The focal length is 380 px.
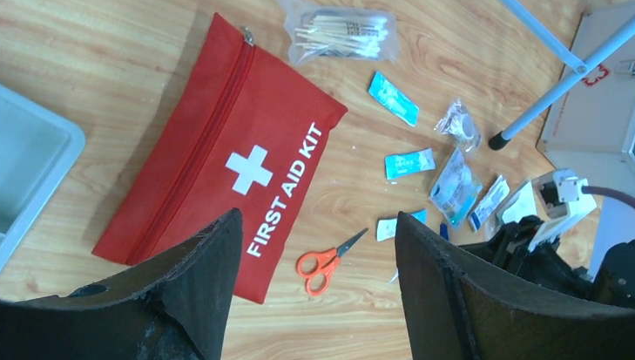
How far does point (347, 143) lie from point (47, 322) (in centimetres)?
33.9

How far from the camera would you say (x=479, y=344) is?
0.237 ft

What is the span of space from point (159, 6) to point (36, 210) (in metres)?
0.159

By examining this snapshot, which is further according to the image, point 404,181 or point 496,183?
point 496,183

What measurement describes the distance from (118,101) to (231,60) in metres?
0.083

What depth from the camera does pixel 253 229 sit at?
0.943 ft

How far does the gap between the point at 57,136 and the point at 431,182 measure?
36.9cm

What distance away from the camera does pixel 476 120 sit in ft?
1.582

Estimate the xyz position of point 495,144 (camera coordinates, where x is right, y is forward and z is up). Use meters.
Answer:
(0.235, 0.492, 0.047)

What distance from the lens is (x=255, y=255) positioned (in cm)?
29.5

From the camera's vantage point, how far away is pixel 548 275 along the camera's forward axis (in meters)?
0.349

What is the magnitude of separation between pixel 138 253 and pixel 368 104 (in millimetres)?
248

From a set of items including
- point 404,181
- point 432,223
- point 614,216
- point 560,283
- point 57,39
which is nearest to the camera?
point 57,39

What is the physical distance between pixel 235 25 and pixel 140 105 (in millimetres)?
97

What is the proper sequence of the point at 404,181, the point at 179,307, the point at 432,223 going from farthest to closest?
the point at 432,223 > the point at 404,181 > the point at 179,307

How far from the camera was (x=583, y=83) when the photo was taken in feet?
1.811

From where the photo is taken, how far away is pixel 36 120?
9.29 inches

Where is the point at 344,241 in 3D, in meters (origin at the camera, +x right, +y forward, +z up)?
(0.028, 0.387, -0.062)

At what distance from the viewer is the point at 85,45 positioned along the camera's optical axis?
24.6cm

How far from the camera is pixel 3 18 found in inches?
8.78

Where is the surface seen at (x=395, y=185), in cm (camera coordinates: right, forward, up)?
(8.7, 41.7, -0.6)

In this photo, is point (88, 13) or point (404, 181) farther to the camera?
point (404, 181)

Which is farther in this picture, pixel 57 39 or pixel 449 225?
pixel 449 225
